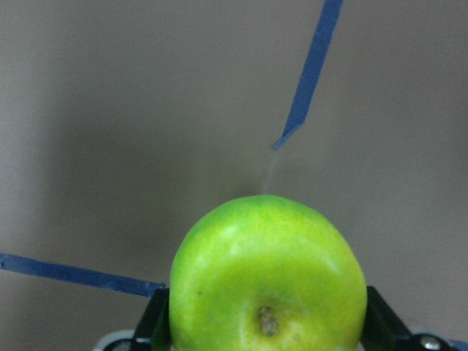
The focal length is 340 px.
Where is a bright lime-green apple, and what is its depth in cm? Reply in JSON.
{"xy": [267, 278], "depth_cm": 13.2}
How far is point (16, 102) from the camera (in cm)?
17.1
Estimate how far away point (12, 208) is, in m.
0.181
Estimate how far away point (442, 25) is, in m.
0.182
